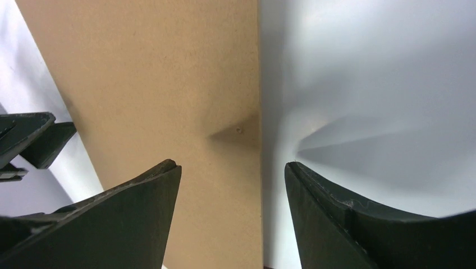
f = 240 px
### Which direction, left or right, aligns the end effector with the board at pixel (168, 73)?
left

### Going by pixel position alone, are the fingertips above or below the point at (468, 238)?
above

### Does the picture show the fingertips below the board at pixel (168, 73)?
yes

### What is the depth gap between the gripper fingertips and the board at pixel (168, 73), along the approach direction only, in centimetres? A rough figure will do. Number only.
7

